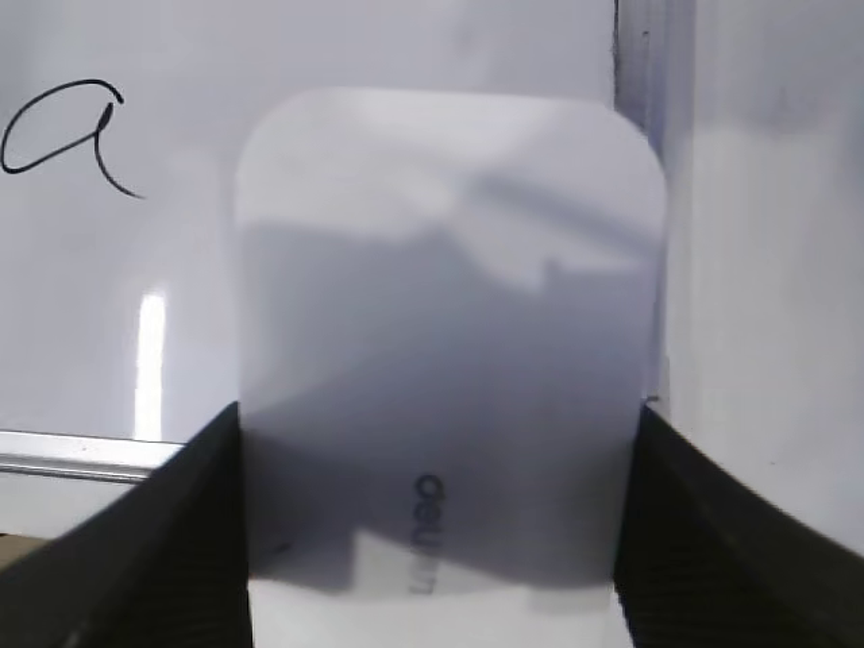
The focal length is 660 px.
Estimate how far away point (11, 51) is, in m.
0.31
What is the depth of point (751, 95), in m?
0.25
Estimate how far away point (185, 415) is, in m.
0.29
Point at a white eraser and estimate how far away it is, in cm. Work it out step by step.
Pixel: (446, 311)
Edges: (242, 367), (647, 367)
Span in pixels = 647 - 242 = 405 px
Actual span: about 6.2 cm
Distance = focal length * actual span / span in pixels = 660 * 6.2 / 405 = 10.1 cm
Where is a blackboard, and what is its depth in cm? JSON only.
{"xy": [134, 270], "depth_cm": 29.2}
